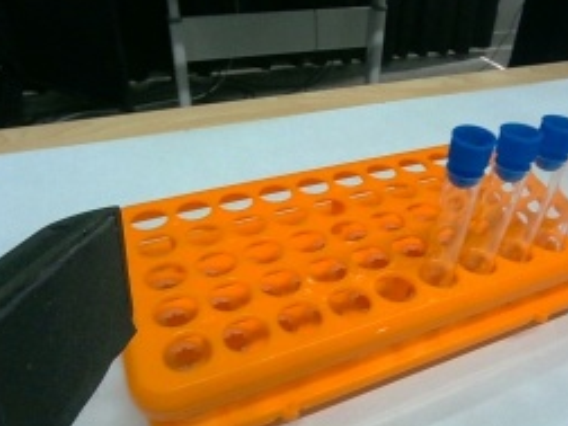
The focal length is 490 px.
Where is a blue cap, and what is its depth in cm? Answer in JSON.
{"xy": [472, 140], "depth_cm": 18.5}
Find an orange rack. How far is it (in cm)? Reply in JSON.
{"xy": [287, 312], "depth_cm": 20.2}
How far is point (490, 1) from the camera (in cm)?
258.8
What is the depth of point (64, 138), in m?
0.45
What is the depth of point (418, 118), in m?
0.48
